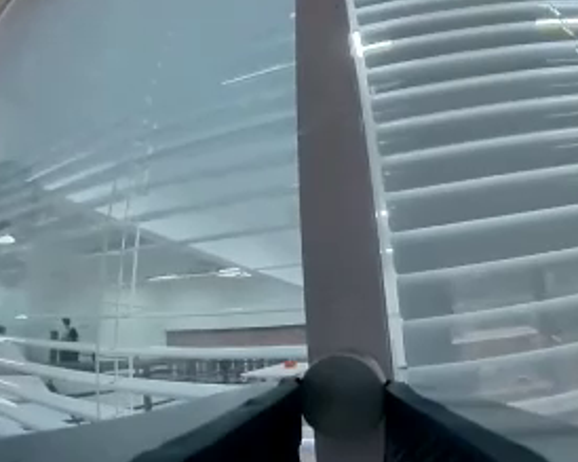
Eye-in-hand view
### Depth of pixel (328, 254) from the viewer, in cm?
about 12.5cm

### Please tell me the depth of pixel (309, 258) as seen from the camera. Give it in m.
about 0.126m

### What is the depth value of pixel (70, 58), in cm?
about 33.6cm

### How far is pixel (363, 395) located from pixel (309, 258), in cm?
about 5.6cm

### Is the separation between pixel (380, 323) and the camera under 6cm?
no

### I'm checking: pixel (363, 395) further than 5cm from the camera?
yes

